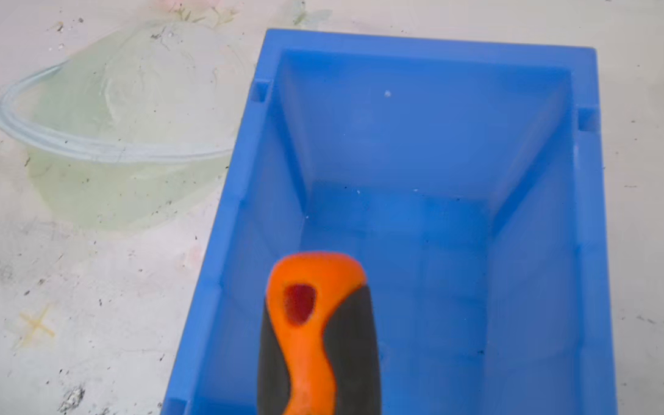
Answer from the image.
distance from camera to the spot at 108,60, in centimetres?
37.1 cm
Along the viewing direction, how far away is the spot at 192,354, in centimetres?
14.7 cm
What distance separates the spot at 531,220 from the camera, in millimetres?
206 mm
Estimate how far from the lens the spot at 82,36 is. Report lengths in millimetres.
386 mm
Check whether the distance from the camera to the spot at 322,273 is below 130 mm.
yes
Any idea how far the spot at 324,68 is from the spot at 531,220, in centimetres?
12.5 cm
